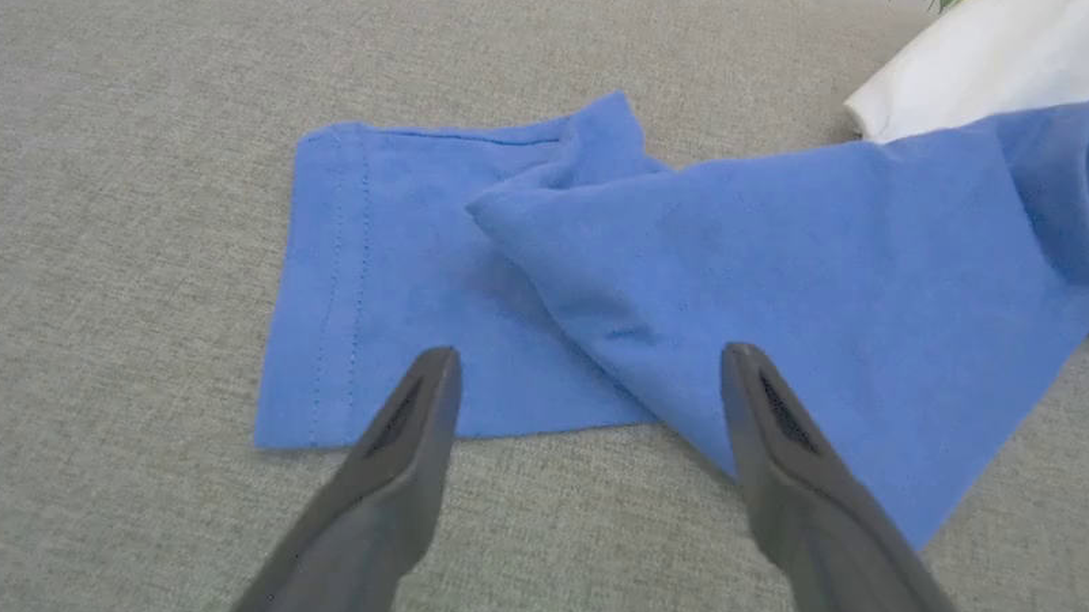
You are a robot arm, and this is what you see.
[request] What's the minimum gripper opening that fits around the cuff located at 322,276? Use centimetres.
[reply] 2.1
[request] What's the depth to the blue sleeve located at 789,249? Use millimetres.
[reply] 174
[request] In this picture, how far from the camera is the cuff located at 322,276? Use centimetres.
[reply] 17.2
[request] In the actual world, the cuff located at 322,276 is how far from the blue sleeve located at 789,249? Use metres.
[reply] 0.122
